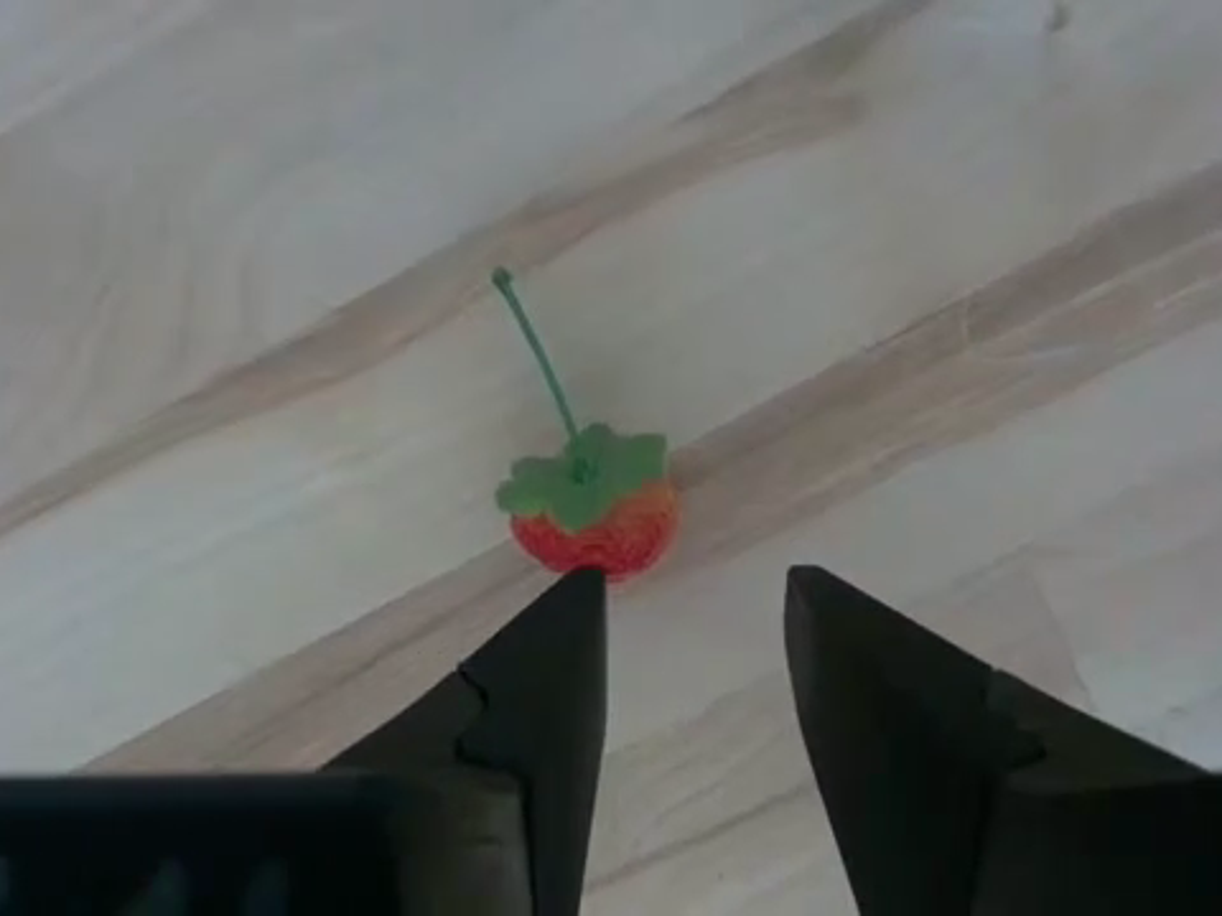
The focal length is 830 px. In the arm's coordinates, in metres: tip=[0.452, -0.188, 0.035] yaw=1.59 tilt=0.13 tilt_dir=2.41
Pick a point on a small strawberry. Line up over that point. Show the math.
Small strawberry: pixel (589, 497)
Spot straight below the gripper: (679, 547)
Gap right in the picture ≈ -0.015 m
Gap up in the picture ≈ 0.010 m
Picture right, in the arm's axes = (cos(yaw), sin(yaw)) = (cos(1.59), sin(1.59)) = (-0.019, 1.000)
Picture up, in the arm's axes = (-sin(yaw), cos(yaw)) = (-1.000, -0.019)
Move = gap right · picture right + gap up · picture up = -0.015 · (-0.019, 1.000) + 0.010 · (-1.000, -0.019) = (-0.010, -0.015) m
Target = tip + move = (0.452, -0.188) + (-0.010, -0.015) = (0.442, -0.203) m
Distance to move = √((-0.010)² + (-0.015)²) = 0.018 m
Lined up already (within 0.02 m)? 0.018 < 0.02, so yes
